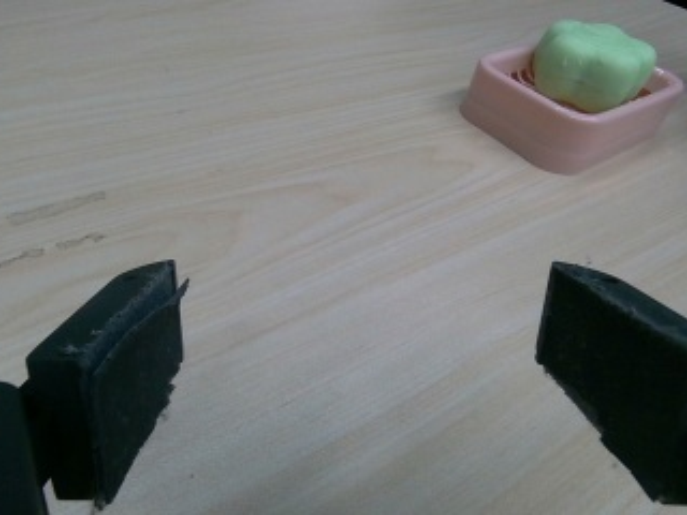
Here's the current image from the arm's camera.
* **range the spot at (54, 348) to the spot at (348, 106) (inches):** 10.0
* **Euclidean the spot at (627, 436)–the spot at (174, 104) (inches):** 10.3
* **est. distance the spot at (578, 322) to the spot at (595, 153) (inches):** 8.7
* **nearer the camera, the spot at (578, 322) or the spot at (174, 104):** spot at (578, 322)
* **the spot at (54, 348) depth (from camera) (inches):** 2.4
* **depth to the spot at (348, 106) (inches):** 11.3
